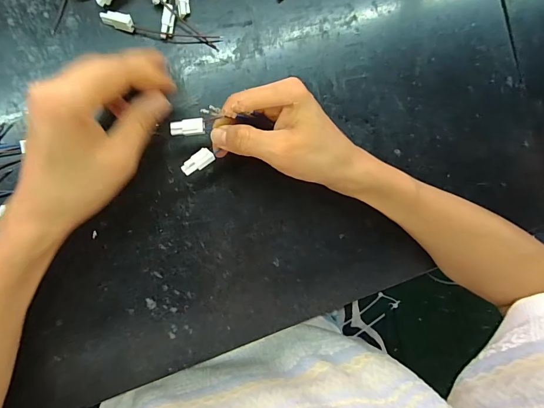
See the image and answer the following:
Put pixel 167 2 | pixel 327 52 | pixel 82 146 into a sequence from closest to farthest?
pixel 82 146 → pixel 167 2 → pixel 327 52

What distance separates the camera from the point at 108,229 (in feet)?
0.983

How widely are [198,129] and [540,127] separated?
0.336 m

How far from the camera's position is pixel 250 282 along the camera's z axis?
1.045ft

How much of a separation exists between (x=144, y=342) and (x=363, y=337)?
1.405 feet

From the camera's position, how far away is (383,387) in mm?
281

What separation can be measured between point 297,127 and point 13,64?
0.756 ft

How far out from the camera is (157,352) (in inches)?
12.34

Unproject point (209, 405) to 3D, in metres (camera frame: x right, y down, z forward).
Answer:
(-0.050, 0.161, 0.283)

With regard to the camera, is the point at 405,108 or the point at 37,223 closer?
the point at 37,223

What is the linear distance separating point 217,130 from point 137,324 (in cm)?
18.4

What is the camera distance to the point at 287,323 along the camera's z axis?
12.89 inches

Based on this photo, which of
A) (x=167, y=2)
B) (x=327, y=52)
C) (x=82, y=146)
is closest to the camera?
(x=82, y=146)

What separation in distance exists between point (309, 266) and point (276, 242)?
39 millimetres

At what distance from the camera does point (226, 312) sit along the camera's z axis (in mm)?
318

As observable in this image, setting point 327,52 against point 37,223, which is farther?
point 327,52

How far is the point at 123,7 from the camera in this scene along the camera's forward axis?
28.8 centimetres

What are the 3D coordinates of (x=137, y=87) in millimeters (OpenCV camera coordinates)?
(-88, -76, 232)

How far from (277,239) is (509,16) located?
30.6cm

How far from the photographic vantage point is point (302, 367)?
12.48 inches

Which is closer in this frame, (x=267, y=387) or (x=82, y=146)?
(x=82, y=146)

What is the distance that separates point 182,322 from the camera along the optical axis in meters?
0.314

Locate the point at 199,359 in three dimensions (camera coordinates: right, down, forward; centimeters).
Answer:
(-6.6, 14.1, 32.1)
